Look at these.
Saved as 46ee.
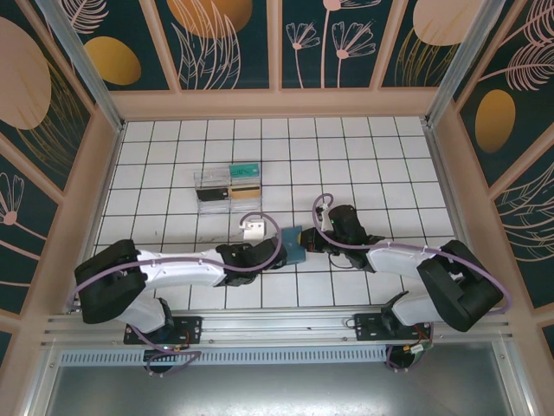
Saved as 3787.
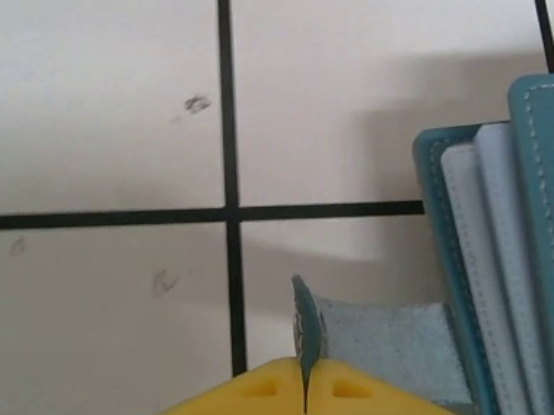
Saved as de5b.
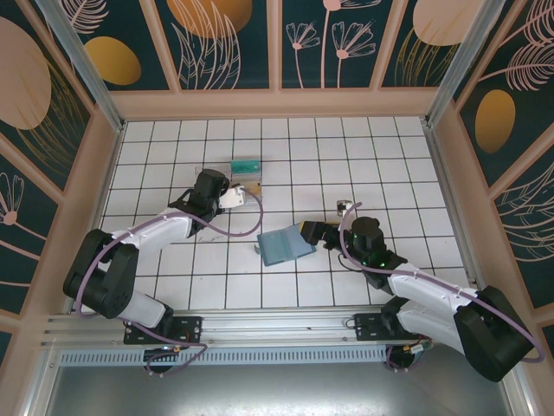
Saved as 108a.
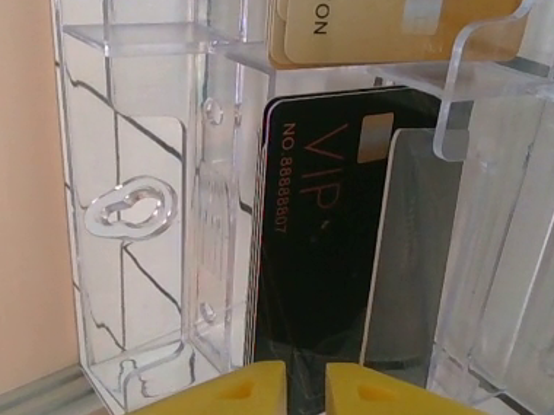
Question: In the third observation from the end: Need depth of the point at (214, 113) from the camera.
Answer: 15.4cm

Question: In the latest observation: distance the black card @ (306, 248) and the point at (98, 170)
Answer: 30.7cm

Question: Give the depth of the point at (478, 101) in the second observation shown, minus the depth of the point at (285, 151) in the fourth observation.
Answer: 5.2cm

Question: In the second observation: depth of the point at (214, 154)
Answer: 15.2cm

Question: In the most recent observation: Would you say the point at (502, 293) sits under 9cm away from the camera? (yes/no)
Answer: no

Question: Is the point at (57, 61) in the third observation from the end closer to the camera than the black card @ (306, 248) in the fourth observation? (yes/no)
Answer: no

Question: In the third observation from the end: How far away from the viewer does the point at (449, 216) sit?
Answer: 13.3cm

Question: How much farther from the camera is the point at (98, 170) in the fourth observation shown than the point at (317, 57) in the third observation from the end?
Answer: 24.0cm

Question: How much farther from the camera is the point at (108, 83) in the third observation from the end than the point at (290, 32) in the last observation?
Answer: 4.9cm

